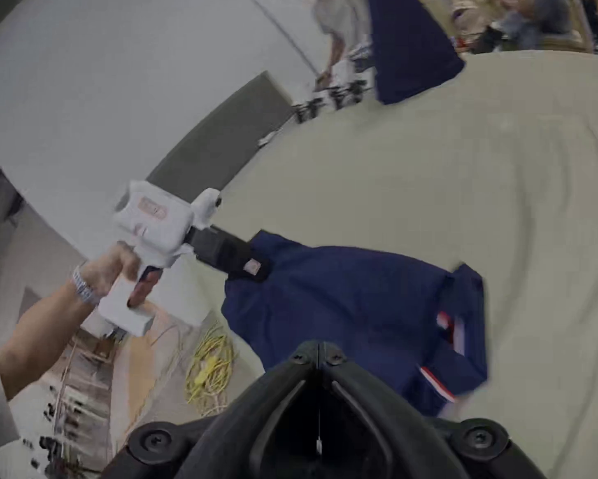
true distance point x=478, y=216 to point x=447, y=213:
0.05 m
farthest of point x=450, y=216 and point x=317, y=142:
point x=317, y=142
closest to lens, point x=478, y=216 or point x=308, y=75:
point x=478, y=216
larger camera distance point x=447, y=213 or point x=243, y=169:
point x=243, y=169
